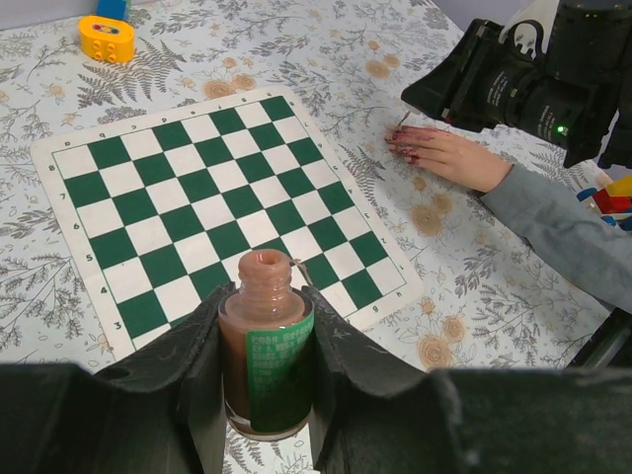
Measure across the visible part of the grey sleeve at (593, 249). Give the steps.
True size ≈ 8.9 cm
Edge pixels: (574, 283), (608, 225)
Apparent size = sqrt((608 - 574)^2 + (283 - 225)^2) = 67 px
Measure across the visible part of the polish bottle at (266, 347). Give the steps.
True size ≈ 5.0 cm
Edge pixels: (266, 250), (266, 440)
Apparent size = 440 - 250 = 190 px
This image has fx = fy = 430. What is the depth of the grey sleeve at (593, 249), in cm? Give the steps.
Depth = focal length * true size / apparent size = 430 * 8.9 / 67 = 57.1 cm
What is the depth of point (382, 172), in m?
0.558
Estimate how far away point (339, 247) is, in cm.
48.8
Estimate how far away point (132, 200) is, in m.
0.448
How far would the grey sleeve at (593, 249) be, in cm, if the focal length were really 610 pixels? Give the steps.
Depth = focal length * true size / apparent size = 610 * 8.9 / 67 = 81.0 cm
